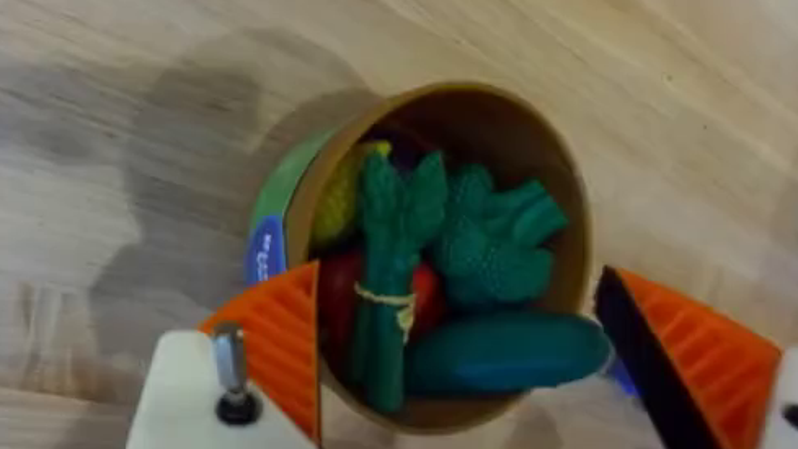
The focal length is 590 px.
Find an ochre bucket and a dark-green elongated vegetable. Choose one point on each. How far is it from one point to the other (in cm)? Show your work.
Ochre bucket: pixel (452, 116), depth ≈ 25.4 cm
Dark-green elongated vegetable: pixel (509, 355), depth ≈ 23.3 cm
Offset in the image plane ≈ 10.0 cm
Depth offset = 25.4 - 23.3 = 2.1 cm
Straight-line distance = √(offset in the image plane² + depth offset²) = √(10.0² + 2.1²) = 10.2 cm
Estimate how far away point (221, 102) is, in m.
0.278
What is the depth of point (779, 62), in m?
0.458
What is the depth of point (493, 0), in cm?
33.7
